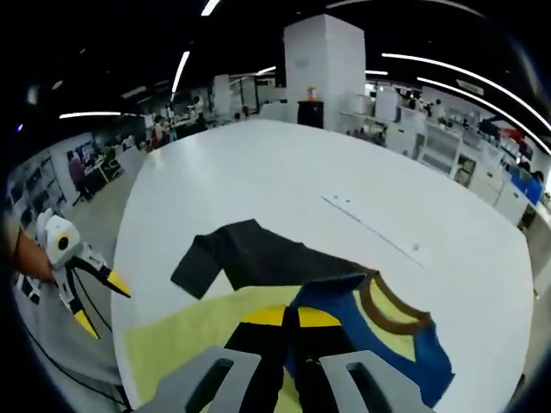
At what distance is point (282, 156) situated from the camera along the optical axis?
0.688m

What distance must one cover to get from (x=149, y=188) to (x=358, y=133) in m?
2.817

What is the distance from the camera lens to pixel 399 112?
1.678m

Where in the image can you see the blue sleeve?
(351,316)

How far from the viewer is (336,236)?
34.1 centimetres

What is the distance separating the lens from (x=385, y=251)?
298 mm

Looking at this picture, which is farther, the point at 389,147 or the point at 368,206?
the point at 389,147

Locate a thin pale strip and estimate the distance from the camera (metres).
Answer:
(370,225), 0.356 metres

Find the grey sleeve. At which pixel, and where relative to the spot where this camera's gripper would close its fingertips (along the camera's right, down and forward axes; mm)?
(250, 258), offset (-68, 11, 173)

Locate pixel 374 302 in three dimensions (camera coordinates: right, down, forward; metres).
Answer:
(0.132, 0.120, 0.221)

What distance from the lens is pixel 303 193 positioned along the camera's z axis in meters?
0.468

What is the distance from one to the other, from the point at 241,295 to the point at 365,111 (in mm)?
2761

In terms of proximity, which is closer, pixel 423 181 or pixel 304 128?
pixel 423 181

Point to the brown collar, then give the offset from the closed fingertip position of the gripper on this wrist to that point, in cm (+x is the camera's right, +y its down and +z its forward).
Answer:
(392, 311), offset (14.4, 7.7, 7.7)

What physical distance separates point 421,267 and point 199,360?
355 millimetres

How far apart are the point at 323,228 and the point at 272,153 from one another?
480mm

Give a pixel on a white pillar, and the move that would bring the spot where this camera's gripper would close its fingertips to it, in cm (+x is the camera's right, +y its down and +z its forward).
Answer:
(323, 64), offset (61.4, -250.1, 194.2)

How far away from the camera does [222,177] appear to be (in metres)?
0.576

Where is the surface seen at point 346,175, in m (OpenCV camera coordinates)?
(0.195, -0.135, 0.533)

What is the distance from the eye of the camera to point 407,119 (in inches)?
60.08

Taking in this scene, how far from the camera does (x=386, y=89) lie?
1600 mm

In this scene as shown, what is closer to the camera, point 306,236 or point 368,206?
point 306,236
